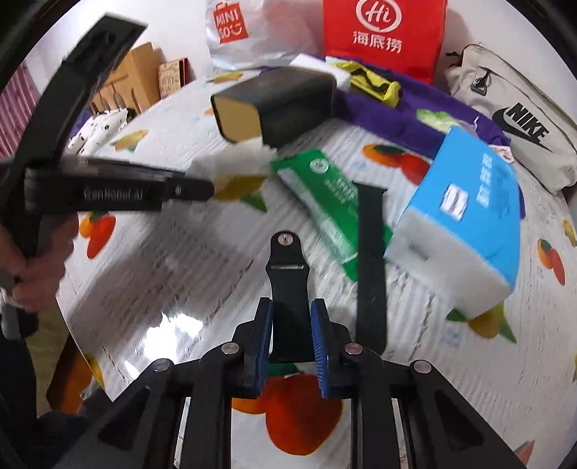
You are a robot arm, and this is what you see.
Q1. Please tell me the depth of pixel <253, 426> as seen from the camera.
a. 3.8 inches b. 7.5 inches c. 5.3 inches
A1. a

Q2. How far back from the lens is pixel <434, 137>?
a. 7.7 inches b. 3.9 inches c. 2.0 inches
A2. a

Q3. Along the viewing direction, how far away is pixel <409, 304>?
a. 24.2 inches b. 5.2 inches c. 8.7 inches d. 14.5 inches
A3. b

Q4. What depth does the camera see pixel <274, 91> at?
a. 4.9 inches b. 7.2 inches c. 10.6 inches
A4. b

